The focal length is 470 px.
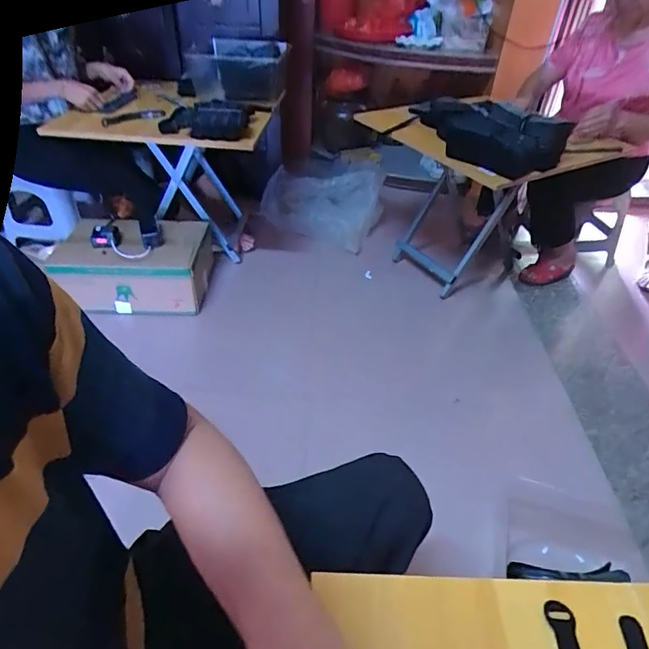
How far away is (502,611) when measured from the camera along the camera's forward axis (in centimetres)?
41.4

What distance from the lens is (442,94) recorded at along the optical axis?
1.582 metres

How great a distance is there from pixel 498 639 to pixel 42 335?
1.407 ft

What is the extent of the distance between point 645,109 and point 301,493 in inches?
60.15

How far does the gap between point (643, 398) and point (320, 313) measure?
1.038m

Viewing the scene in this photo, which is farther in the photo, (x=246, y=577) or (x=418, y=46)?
(x=418, y=46)

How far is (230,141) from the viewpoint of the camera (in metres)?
1.210

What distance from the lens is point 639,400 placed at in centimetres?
127.6

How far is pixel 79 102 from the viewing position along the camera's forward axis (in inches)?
51.90

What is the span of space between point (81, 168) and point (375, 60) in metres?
1.138

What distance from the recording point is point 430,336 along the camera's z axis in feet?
5.317

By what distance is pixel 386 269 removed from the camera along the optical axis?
168.4cm

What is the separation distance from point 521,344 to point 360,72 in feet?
3.983

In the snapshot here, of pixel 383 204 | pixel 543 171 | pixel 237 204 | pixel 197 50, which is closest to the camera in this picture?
pixel 543 171

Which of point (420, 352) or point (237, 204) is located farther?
point (237, 204)

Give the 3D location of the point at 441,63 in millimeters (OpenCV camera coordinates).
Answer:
(496, -1105, 1971)

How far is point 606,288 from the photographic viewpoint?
1.721 meters

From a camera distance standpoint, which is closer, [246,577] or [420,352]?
[246,577]

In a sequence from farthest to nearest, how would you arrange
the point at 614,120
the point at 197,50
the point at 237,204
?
the point at 237,204 > the point at 197,50 > the point at 614,120

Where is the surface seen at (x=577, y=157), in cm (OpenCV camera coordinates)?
(67.9, -44.9, 124.9)

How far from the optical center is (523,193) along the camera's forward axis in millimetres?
1767

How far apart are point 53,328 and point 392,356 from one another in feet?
4.586

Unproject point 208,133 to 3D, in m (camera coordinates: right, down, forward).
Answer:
(-0.312, -0.512, 1.251)
